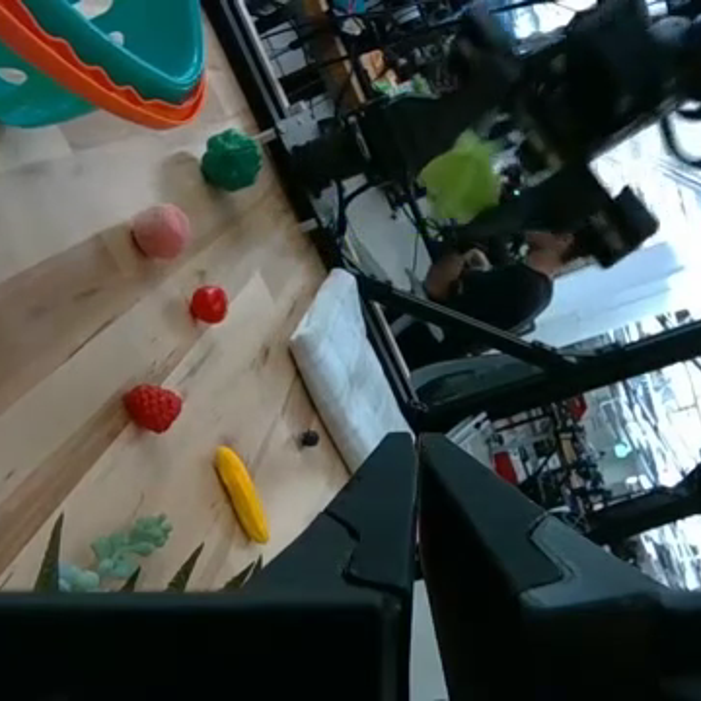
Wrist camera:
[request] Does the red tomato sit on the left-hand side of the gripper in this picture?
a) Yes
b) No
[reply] a)
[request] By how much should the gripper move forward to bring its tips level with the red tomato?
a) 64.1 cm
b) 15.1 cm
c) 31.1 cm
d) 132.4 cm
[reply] c)
